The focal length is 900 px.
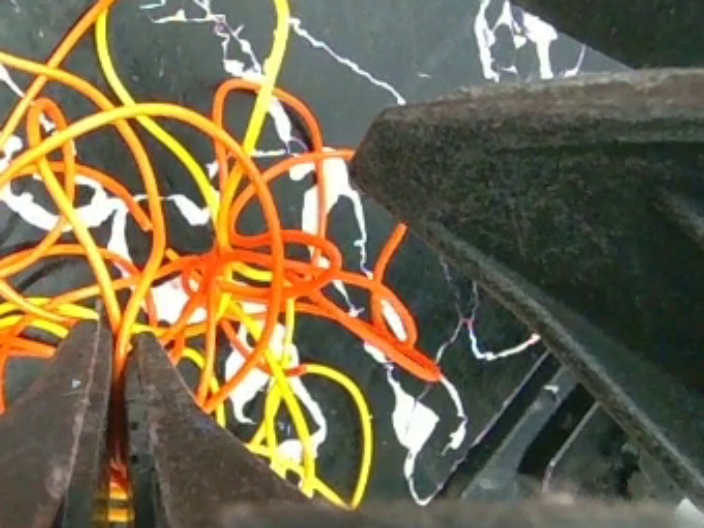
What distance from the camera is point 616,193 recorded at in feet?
0.34

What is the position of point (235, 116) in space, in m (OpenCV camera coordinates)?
(-0.027, -0.034, 0.205)

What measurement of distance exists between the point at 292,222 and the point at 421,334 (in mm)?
57

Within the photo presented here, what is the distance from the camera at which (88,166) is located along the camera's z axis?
181 mm

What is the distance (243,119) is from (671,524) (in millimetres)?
179

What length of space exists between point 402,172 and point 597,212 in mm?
22

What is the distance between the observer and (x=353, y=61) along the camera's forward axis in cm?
22.6

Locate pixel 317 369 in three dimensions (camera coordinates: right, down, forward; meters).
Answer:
(-0.009, 0.026, 0.227)

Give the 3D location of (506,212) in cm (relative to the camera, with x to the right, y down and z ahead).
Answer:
(1.7, -0.6, 11.0)

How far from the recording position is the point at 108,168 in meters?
0.18

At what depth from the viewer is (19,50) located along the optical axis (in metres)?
0.17

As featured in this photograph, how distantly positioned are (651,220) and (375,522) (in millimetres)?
75

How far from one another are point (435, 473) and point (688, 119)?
195 mm

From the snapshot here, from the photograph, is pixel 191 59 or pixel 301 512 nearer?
pixel 301 512

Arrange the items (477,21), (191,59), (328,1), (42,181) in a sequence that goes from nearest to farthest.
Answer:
(42,181) → (191,59) → (328,1) → (477,21)

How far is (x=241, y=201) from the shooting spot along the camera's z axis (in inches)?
8.02

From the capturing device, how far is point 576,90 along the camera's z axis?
101mm

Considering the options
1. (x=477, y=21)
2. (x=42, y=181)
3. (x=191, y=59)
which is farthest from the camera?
(x=477, y=21)

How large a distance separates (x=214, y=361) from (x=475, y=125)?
4.72 inches

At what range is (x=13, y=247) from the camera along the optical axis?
6.79 inches

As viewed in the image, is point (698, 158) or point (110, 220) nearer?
point (698, 158)

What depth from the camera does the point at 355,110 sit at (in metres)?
0.23
